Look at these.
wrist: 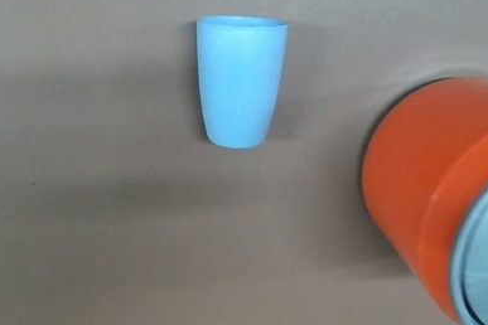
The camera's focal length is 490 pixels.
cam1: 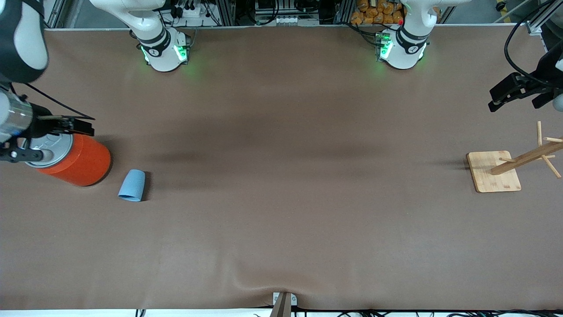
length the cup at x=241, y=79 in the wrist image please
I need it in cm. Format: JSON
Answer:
{"answer_cm": 11.9}
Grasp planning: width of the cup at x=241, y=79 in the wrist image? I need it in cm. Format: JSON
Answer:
{"answer_cm": 7.2}
